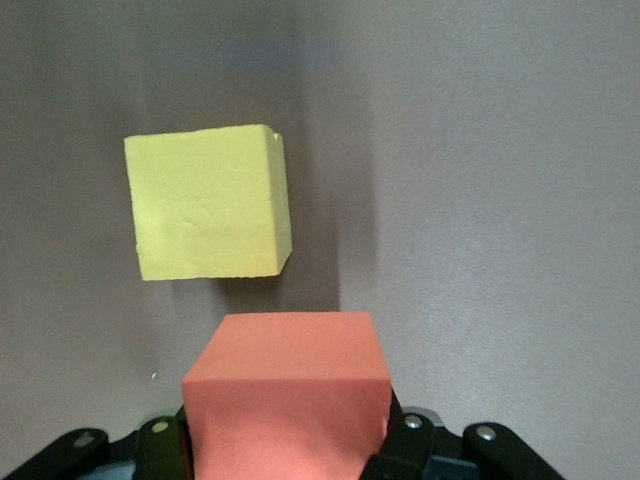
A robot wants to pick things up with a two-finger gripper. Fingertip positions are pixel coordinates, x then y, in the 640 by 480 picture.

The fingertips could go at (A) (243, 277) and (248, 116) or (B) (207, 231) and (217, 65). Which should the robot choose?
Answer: A

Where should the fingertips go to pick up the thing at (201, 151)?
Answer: [[204, 118], [238, 281]]

